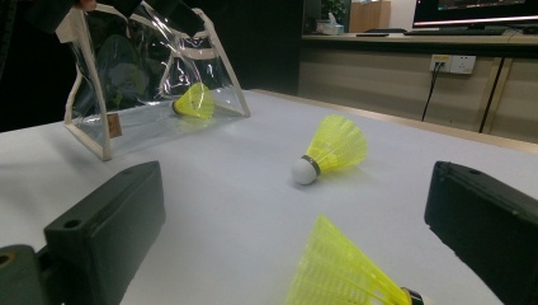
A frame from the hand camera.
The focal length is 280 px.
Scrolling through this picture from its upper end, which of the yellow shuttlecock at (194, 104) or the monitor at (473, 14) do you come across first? The monitor.
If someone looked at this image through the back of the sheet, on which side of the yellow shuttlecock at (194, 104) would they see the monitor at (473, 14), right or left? Left.
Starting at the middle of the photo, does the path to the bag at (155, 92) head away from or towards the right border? Away from.
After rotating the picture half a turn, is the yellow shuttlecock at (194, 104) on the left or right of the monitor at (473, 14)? Right.
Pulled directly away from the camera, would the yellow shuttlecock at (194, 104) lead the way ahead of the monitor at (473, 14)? No.
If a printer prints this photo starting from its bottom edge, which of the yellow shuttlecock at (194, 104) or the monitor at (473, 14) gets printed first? The yellow shuttlecock.
